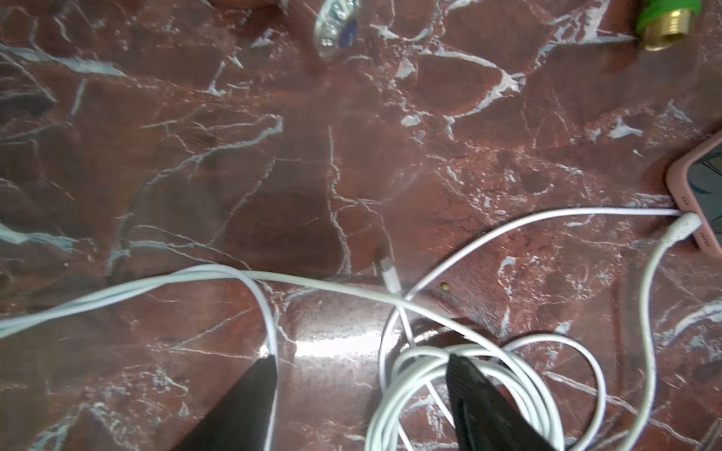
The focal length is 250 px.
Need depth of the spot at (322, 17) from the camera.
12.8 cm
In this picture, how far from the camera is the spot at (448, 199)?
17.4 cm
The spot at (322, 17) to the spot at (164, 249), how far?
15.9 cm
